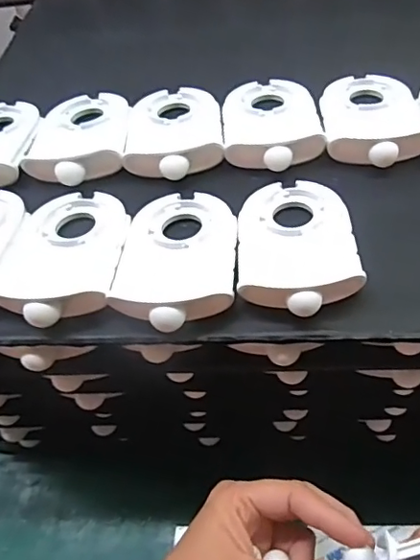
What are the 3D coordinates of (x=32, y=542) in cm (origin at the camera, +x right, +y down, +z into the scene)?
(-11.4, 17.2, 36.1)

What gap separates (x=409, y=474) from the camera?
0.369 m

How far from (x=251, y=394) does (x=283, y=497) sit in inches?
4.30

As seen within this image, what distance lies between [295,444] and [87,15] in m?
0.396

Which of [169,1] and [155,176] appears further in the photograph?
[169,1]

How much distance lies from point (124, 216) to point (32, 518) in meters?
0.222

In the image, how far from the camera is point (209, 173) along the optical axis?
31.1cm

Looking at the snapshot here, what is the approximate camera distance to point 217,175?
310 millimetres

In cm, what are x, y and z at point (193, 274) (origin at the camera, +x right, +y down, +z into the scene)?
(-0.7, -0.2, 25.6)

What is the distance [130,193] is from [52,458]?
0.209m

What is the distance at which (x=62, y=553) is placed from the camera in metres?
0.353

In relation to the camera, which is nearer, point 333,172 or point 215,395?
point 333,172

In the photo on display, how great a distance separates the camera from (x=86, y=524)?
1.195ft

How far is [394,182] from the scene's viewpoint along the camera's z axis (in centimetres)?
29.3

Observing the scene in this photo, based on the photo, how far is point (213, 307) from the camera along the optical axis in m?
0.249

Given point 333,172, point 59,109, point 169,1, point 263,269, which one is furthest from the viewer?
point 169,1

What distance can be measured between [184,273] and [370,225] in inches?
4.00

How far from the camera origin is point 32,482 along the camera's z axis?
1.274 ft

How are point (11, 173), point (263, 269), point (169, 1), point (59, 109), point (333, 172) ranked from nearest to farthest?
1. point (263, 269)
2. point (333, 172)
3. point (11, 173)
4. point (59, 109)
5. point (169, 1)

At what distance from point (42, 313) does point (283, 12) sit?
0.348 meters

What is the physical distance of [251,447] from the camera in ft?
1.244

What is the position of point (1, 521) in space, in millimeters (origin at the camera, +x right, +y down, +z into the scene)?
(-138, 163, 375)

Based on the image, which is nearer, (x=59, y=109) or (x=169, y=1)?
(x=59, y=109)
